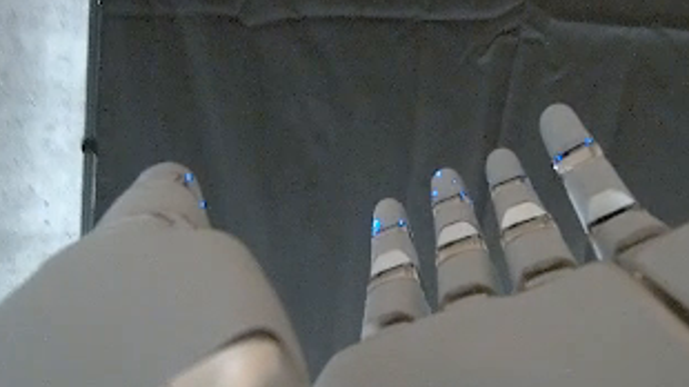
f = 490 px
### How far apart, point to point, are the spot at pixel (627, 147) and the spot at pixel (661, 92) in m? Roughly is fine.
0.05 m

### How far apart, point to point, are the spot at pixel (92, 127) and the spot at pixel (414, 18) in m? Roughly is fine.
0.65 m

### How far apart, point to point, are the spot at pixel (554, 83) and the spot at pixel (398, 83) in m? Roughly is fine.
0.17 m

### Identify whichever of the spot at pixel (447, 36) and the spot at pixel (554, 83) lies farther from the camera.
the spot at pixel (447, 36)

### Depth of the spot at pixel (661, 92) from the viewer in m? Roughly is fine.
0.39 m

